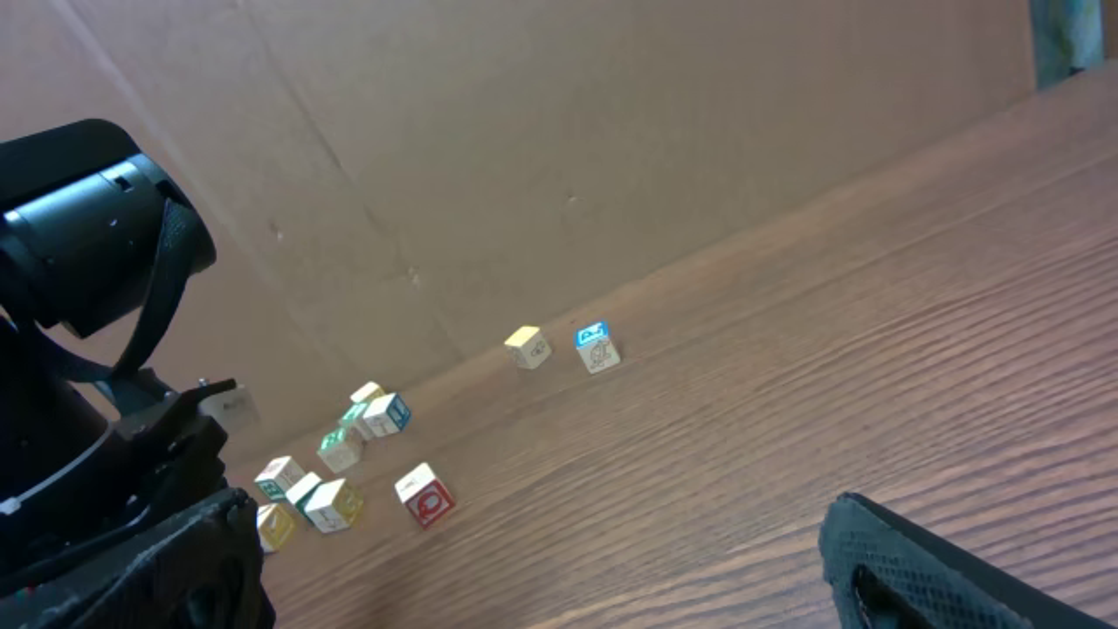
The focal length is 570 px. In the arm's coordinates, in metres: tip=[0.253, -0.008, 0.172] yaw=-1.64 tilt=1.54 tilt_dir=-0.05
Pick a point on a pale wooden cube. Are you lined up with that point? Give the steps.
Pale wooden cube: at (336, 504)
Where the gripper would land if lowered straight down: below the picture
Error right in the picture ~ -0.289 m
Error up in the picture ~ 0.275 m
Picture right, in the arm's axes = (cos(yaw), sin(yaw)) = (cos(-1.64), sin(-1.64)) = (-0.069, -0.998)
Picture up, in the arm's axes = (-sin(yaw), cos(yaw)) = (0.998, -0.069)
Move = error right * picture right + error up * picture up = -0.289 * (-0.069, -0.998) + 0.275 * (0.998, -0.069) = (0.294, 0.269) m
Target = tip + move = (0.253, -0.008) + (0.294, 0.269) = (0.547, 0.261) m
Distance to move = sqrt(0.294**2 + 0.269**2) = 0.398 m
Lined up (within 0.02 m)? 0.398 >= 0.02, so no
